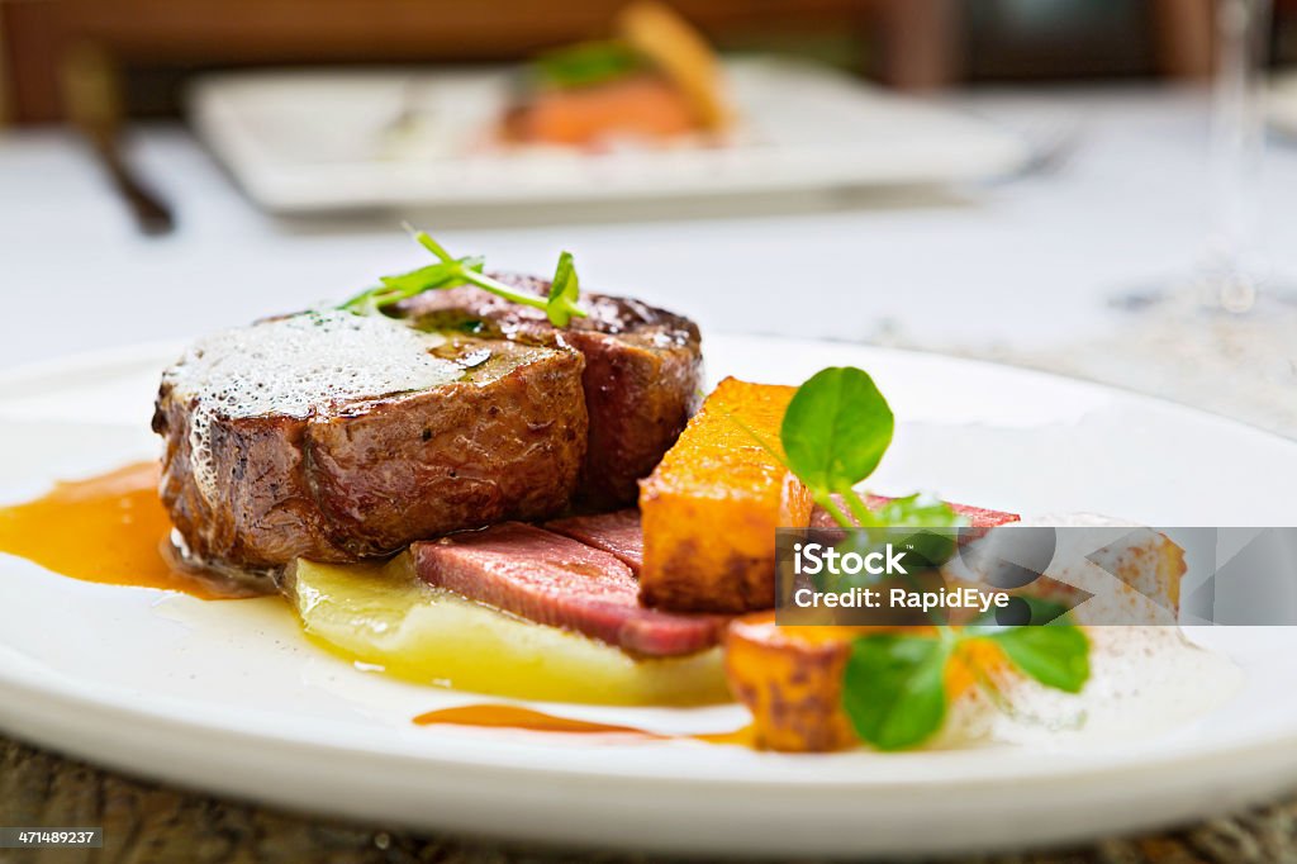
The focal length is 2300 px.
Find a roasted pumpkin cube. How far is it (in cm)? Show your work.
Location: (813, 680)
Opposite edges: (731, 683), (1001, 667)
Size in the image = √((1001 − 731)² + (683 − 667)²) = 270 px
Real size ≈ 3.6 cm
Depth = focal length × real size / size in the image = 2300 × 3.6 / 270 = 30.7 cm
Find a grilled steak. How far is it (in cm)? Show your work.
Location: (360, 437)
Opposite edges: (165, 452), (585, 418)
Size in the image = √((585 − 165)² + (452 − 418)²) = 421 px
Real size ≈ 7.1 cm
Depth = focal length × real size / size in the image = 2300 × 7.1 / 421 = 38.8 cm
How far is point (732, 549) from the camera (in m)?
0.337
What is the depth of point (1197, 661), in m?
0.331
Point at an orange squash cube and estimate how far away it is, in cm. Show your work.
Location: (720, 504)
Opposite edges: (689, 608), (756, 385)
Size in the image = √((756 − 689)² + (608 − 385)²) = 233 px
Real size ≈ 3.5 cm
Depth = focal length × real size / size in the image = 2300 × 3.5 / 233 = 34.5 cm
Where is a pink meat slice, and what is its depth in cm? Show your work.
Location: (560, 587)
Opposite edges: (413, 545), (718, 639)
Size in the image = √((718 − 413)² + (639 − 545)²) = 319 px
Real size ≈ 5.0 cm
Depth = focal length × real size / size in the image = 2300 × 5.0 / 319 = 36.1 cm
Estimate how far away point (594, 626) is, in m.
0.343
